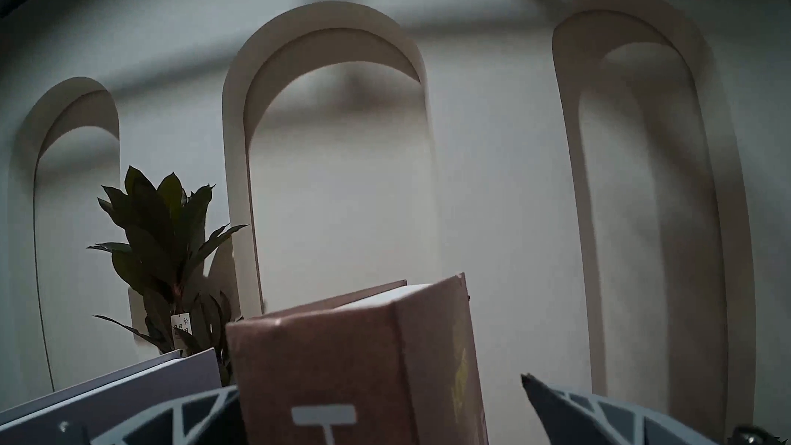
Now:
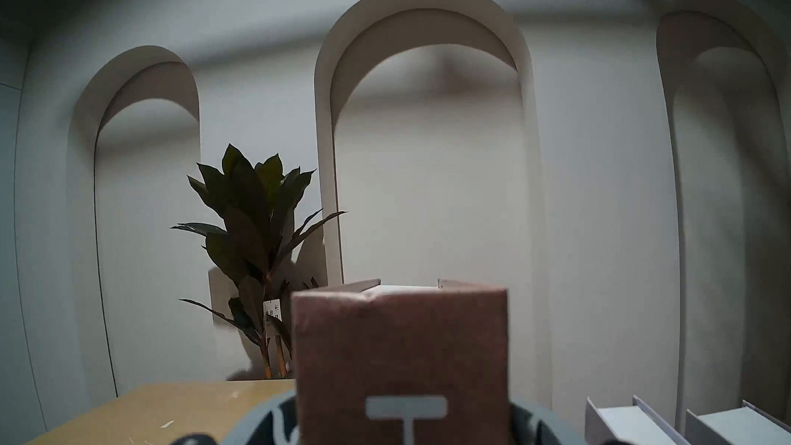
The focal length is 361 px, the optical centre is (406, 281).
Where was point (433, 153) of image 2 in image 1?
[343, 166]
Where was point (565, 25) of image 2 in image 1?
[459, 36]
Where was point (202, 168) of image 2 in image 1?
[107, 189]
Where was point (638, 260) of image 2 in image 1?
[539, 260]
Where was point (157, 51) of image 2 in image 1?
[86, 81]
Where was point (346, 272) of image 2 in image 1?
[264, 283]
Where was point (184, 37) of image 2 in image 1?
[108, 67]
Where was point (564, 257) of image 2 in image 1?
[465, 260]
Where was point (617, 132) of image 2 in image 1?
[512, 136]
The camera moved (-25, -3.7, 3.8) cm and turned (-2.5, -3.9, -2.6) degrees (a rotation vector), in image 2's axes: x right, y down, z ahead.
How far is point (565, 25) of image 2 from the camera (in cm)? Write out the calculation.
Match in image 1: (459, 36)
Lens distortion: too large to triangulate
Depth ≈ 118.8 cm
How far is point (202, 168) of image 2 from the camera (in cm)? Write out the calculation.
Match in image 1: (107, 189)
Lens distortion: too large to triangulate
Depth ≈ 101.6 cm
